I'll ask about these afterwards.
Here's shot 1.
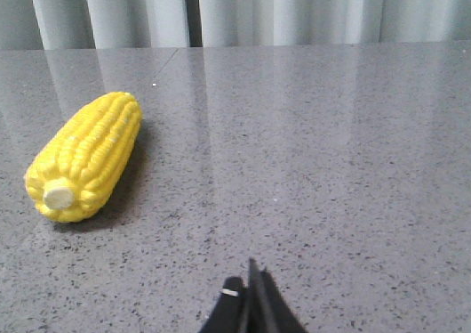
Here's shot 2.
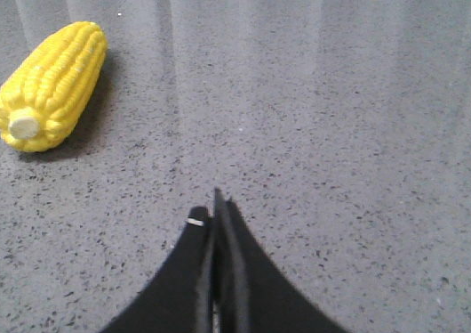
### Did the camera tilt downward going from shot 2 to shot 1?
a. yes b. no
b

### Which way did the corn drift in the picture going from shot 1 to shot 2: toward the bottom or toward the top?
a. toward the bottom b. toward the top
b

